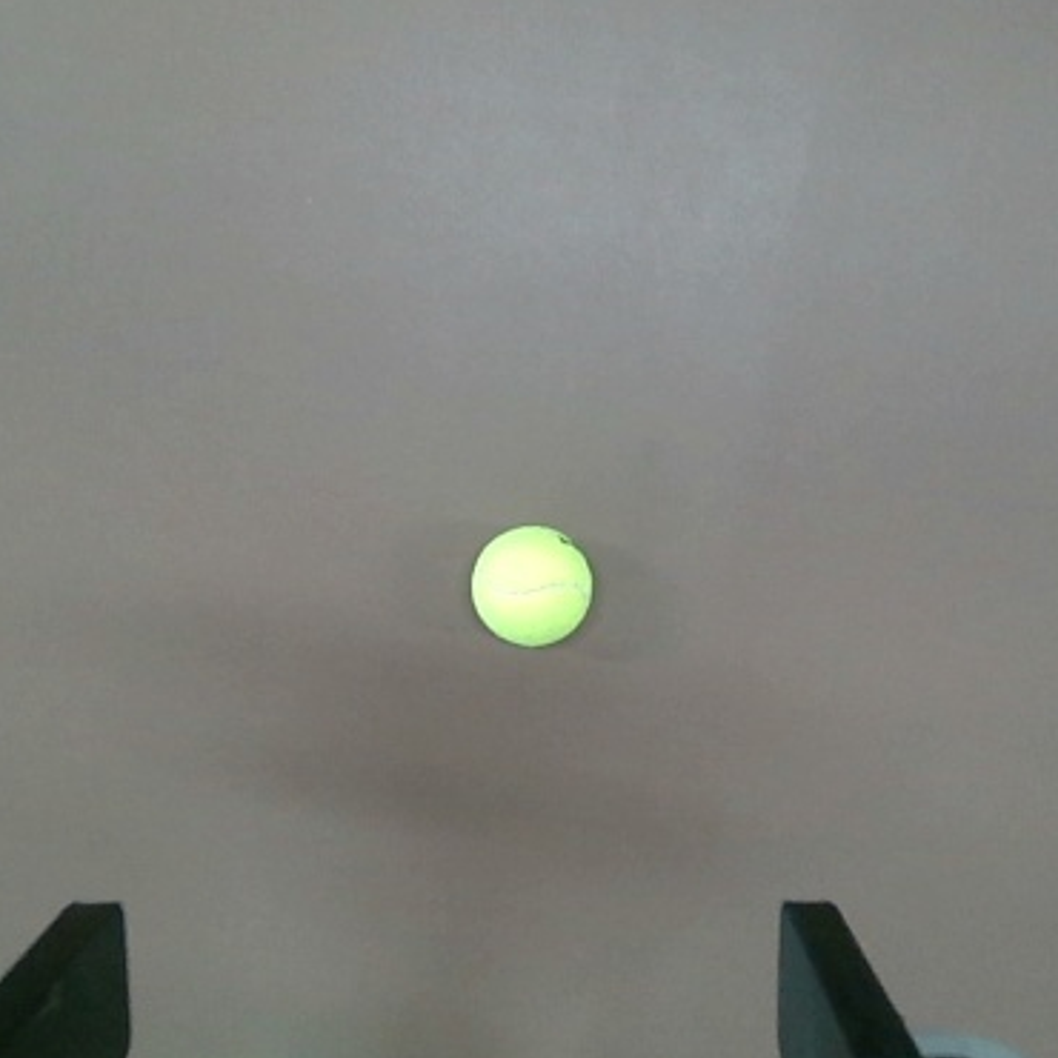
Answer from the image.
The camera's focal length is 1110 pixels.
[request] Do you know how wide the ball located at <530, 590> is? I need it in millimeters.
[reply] 67mm
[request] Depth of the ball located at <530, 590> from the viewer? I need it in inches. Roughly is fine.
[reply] 23in
